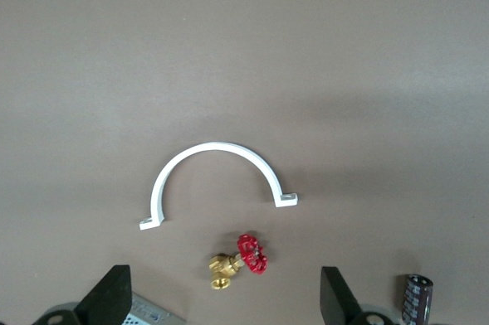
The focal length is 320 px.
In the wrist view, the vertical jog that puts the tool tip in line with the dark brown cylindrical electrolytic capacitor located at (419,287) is 11.3 cm down.
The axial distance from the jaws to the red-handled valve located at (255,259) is 21.2 cm.
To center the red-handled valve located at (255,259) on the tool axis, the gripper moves 2.1 cm right and 7.1 cm down.
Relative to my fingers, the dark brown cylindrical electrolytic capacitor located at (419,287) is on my right.
